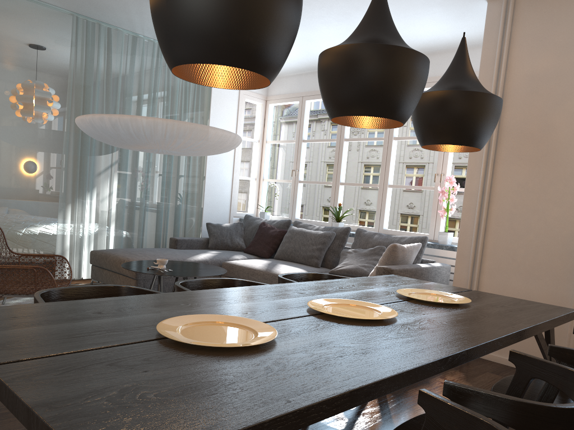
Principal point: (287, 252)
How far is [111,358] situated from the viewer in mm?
1187

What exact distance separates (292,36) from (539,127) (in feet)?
9.67

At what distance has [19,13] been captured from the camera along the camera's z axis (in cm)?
462

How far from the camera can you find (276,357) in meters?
1.30

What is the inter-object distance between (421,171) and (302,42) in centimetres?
5912

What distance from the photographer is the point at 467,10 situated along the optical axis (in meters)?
4.09

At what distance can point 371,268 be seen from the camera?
4.63 meters

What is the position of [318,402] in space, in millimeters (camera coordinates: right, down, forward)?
(66, 315, 1035)

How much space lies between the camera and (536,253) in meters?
3.63

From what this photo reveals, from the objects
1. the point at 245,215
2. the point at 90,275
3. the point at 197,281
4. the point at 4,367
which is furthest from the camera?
the point at 245,215

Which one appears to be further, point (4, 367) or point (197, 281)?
point (197, 281)

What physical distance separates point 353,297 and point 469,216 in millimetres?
2114

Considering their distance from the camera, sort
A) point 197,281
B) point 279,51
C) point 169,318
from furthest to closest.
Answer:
1. point 197,281
2. point 169,318
3. point 279,51

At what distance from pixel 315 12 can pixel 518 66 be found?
1.80 metres

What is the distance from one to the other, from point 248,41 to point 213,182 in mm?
5352

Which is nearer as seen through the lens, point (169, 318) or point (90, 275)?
point (169, 318)

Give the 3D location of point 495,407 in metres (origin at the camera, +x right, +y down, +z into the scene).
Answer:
(0.50, 0.38, 1.20)

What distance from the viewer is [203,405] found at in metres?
0.97

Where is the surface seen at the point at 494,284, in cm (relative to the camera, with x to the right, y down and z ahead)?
(161, 25, 385)

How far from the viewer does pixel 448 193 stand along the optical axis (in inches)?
189

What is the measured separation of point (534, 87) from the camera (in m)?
3.63

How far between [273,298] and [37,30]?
4.23 meters

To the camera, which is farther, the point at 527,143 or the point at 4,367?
the point at 527,143
